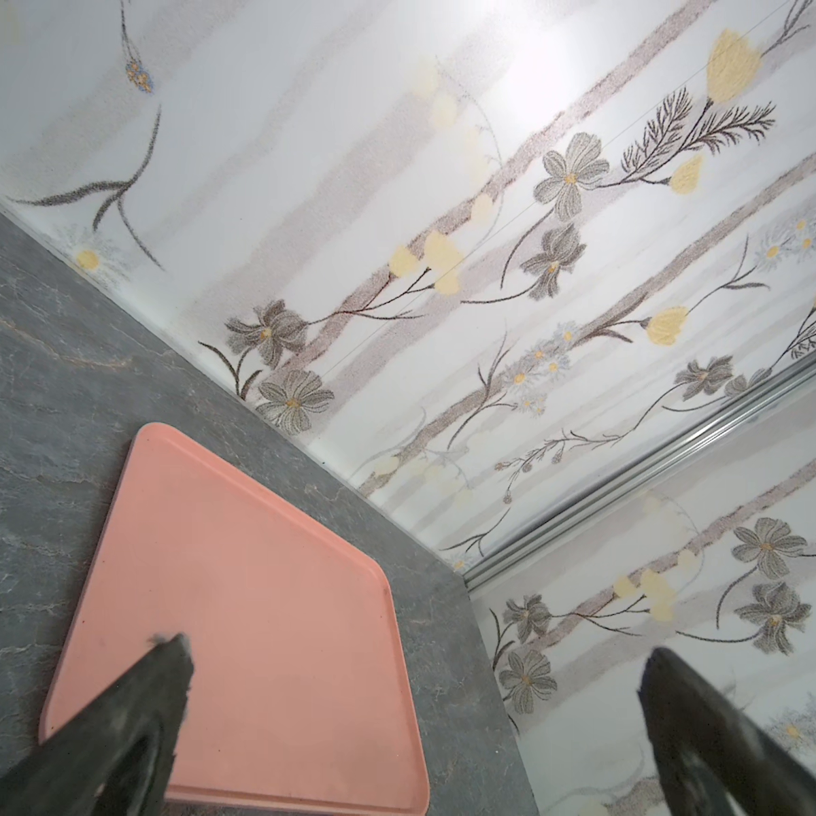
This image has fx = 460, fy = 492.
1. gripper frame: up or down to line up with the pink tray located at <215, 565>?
down
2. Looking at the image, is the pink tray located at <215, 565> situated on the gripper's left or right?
left
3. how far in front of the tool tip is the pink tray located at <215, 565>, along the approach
23.6 cm
